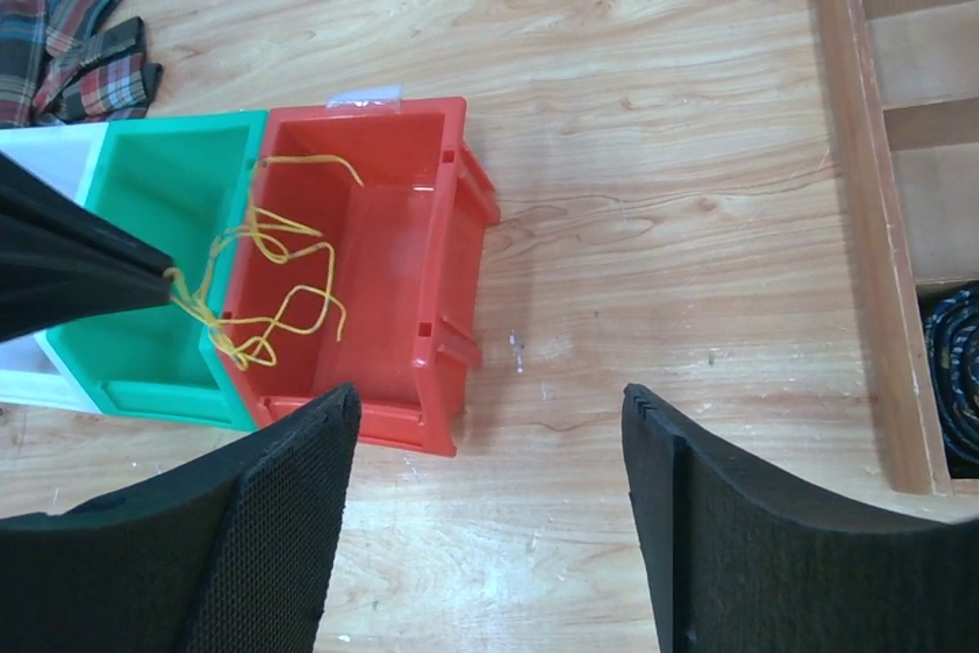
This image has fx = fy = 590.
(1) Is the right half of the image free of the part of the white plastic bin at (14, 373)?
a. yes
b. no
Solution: a.
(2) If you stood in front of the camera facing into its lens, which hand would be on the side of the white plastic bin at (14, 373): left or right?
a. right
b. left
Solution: a.
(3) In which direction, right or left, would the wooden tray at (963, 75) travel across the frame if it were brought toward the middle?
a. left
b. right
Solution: a.
